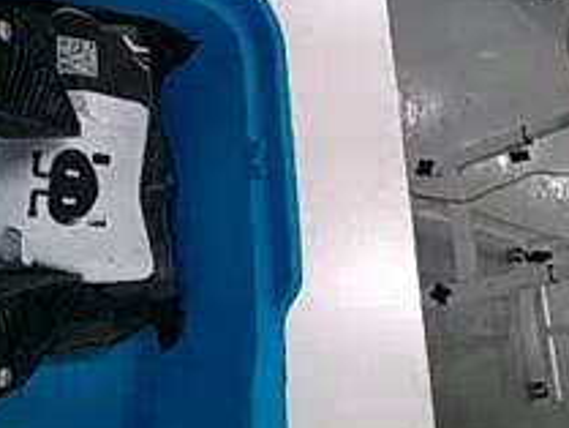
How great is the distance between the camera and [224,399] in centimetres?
19.5

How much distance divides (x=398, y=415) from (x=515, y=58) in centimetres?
261.4

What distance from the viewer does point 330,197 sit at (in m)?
0.34

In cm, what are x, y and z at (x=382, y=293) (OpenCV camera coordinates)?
(5.8, 4.7, 35.6)

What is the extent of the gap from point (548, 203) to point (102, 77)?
8.560 feet

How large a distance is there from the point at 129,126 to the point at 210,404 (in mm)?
103

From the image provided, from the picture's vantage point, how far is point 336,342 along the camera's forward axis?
319 millimetres

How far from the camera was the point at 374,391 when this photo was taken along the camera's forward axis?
0.33 metres

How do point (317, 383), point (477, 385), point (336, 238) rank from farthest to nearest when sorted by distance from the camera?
point (477, 385) → point (336, 238) → point (317, 383)

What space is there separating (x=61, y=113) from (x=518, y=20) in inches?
116.61

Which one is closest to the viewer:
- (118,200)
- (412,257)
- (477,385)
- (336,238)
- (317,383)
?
(118,200)

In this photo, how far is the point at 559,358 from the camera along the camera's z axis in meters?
2.18

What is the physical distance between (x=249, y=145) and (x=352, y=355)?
16.0 centimetres

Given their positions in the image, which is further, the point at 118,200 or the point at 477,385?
the point at 477,385

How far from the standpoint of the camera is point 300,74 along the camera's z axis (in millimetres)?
351

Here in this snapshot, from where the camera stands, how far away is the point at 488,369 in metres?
1.83

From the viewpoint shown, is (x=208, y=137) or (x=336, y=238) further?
(x=336, y=238)

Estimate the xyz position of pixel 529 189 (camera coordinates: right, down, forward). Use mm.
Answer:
(991, -100, 2419)

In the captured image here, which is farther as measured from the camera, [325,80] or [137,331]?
[325,80]

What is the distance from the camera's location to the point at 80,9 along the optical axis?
0.683 feet

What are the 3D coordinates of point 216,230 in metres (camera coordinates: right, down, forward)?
(-0.025, 0.006, 0.216)

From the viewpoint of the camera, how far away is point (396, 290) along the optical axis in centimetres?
36.5

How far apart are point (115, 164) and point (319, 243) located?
14.7 centimetres
